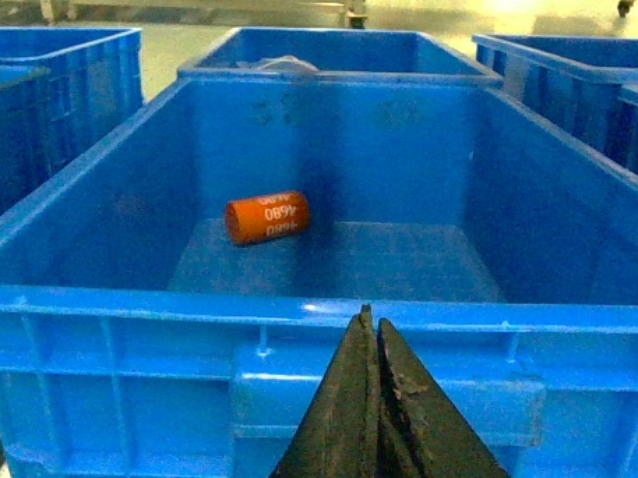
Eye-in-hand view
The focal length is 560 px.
Input: Where along the depth axis is the orange cap near (267, 218), counting from the camera?
Output: ~568 millimetres.
Input: Please work out how wide the orange cap near (267, 218) is.
Output: ~46 millimetres.
Input: In the real world, how long is the orange cap near (267, 218)?
Output: ~85 millimetres.
